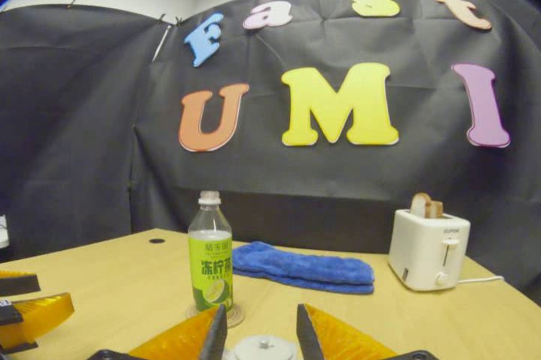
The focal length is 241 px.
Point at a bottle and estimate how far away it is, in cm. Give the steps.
Pixel: (211, 256)
Endpoints: (189, 252), (232, 250)
Size in the image = sqrt((232 - 189)**2 + (252 - 250)**2) = 43 px
Physical size ~ 5.8 cm
Distance = focal length * physical size / size in the image = 241 * 5.8 / 43 = 32.5 cm
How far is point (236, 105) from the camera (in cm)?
85.6
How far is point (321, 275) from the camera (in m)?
0.46
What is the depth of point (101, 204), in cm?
93.5
